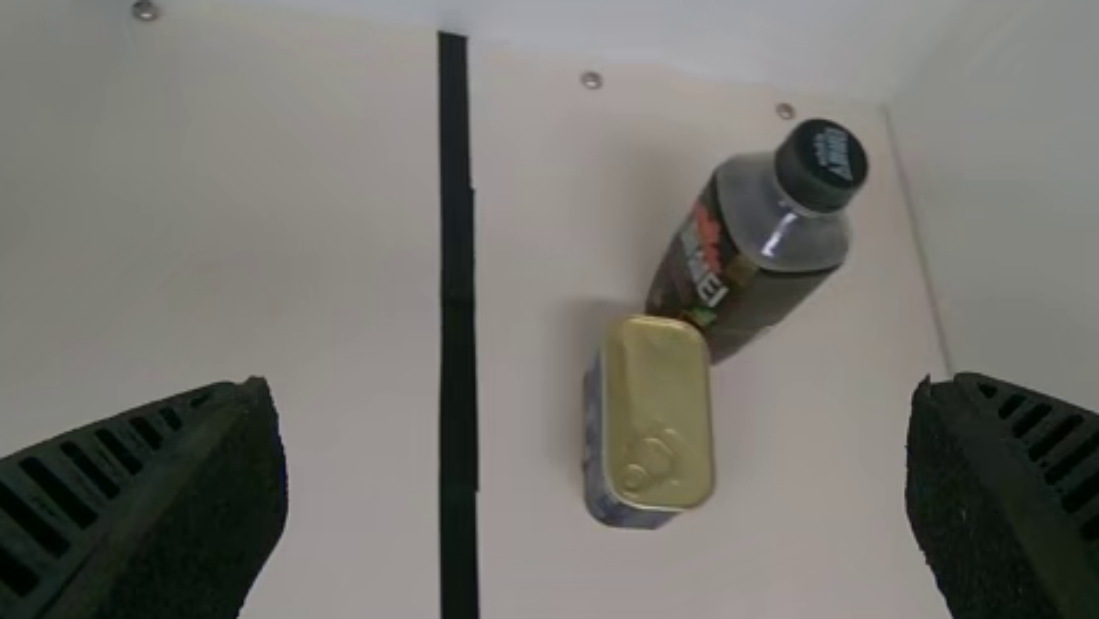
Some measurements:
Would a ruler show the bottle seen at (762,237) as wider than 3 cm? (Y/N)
Y
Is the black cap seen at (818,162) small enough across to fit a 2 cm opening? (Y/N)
N
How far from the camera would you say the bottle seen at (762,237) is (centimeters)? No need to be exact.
42 cm from the camera.
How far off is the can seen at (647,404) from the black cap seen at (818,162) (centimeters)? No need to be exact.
Straight line: 14 cm.
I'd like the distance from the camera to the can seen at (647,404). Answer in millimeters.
451 mm.
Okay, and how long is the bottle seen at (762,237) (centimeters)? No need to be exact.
13 cm.
